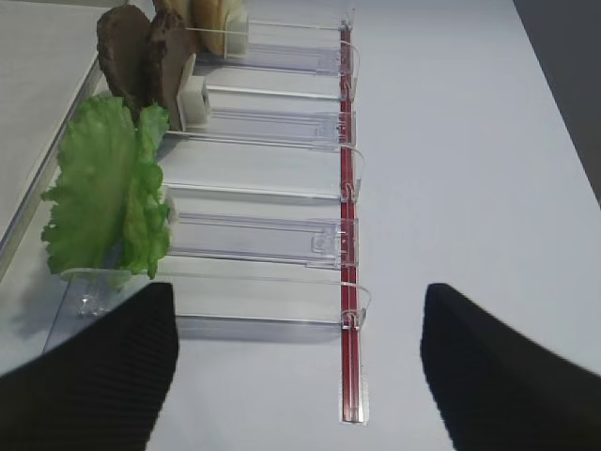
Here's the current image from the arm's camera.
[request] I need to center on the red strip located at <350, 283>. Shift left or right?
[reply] right
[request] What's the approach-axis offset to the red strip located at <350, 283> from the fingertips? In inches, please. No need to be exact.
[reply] 7
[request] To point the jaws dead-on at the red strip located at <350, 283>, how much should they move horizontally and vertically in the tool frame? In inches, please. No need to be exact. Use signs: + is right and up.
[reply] 1, -4
